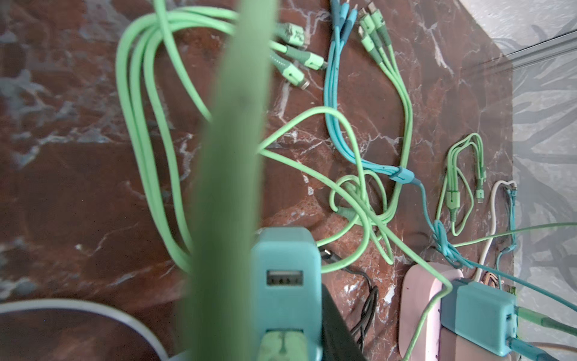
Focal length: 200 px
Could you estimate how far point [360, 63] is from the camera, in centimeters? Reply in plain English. Relative to the camera, point [360, 63] sits at a depth of 18.6 cm.
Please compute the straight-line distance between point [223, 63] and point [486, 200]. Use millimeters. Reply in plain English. The Euclidean distance from point [223, 63] to point [486, 200] measures 518 mm.
